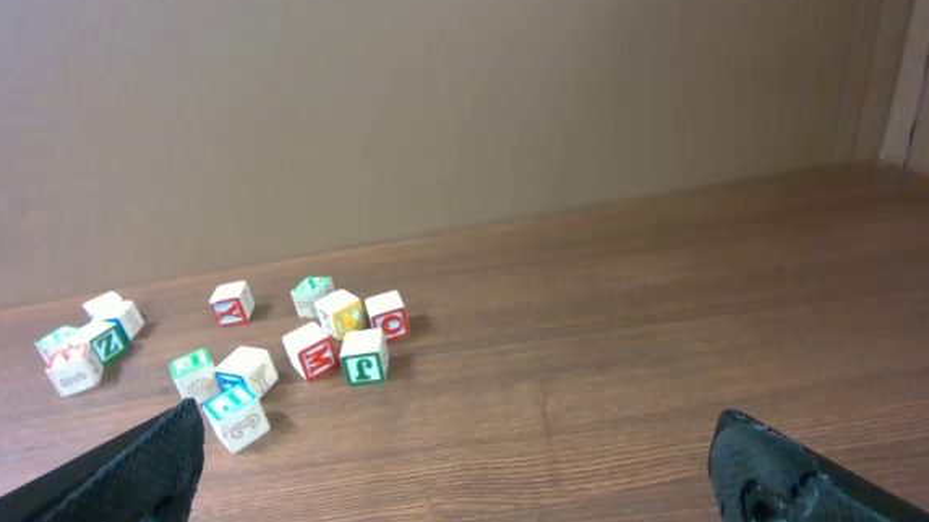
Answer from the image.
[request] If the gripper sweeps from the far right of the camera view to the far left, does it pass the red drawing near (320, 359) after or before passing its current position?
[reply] After
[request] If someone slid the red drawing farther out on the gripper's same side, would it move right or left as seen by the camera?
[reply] Left
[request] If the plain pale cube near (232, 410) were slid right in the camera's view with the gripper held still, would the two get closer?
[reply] Yes
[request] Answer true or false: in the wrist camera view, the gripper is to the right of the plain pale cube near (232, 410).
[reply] True
